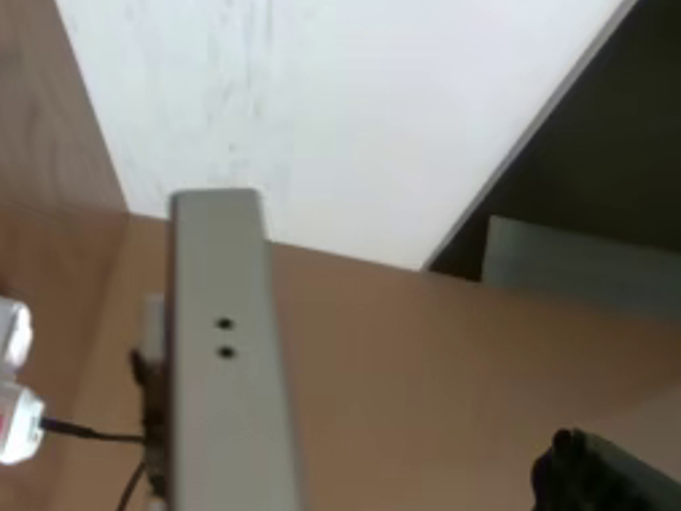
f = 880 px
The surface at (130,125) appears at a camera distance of 81 cm.
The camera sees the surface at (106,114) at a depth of 79 cm.
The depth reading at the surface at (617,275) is 108 cm.
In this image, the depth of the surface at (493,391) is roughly 102 cm.
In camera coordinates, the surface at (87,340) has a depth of 99 cm.
